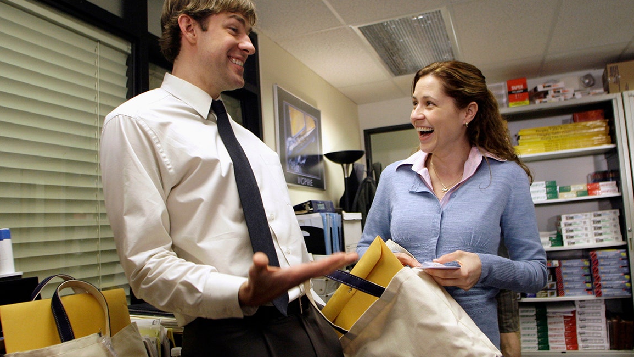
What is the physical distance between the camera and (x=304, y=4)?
3056 mm

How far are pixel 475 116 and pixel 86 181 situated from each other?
168 centimetres

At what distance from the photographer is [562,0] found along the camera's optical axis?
317 cm

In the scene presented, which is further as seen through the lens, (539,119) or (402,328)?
(539,119)

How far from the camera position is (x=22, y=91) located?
1814 mm

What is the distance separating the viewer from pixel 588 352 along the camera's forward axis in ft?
12.9

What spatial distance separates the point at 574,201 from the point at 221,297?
430 centimetres

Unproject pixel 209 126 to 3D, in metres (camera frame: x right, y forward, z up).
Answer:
(-0.25, 1.08, 0.12)

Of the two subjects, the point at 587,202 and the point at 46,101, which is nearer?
the point at 46,101

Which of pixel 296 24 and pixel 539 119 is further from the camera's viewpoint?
pixel 539 119

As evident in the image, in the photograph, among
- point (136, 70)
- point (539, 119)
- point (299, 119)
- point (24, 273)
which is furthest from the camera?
point (539, 119)

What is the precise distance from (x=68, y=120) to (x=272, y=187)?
1361 millimetres

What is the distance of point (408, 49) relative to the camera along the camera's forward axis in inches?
158

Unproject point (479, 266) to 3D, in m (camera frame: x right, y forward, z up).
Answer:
(0.42, 1.19, -0.23)

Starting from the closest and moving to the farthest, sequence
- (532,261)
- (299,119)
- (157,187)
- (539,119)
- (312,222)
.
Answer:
(157,187) < (532,261) < (312,222) < (299,119) < (539,119)

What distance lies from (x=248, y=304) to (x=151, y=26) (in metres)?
2.35

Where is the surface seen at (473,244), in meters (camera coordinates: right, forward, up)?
(0.45, 1.30, -0.19)

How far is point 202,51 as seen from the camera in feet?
3.72

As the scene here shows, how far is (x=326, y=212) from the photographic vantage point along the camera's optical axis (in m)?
3.27

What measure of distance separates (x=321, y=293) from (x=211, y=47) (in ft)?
6.83

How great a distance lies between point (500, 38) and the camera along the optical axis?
12.5ft

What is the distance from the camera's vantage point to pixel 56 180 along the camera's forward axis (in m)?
1.93

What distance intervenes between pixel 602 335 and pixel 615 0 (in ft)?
9.02
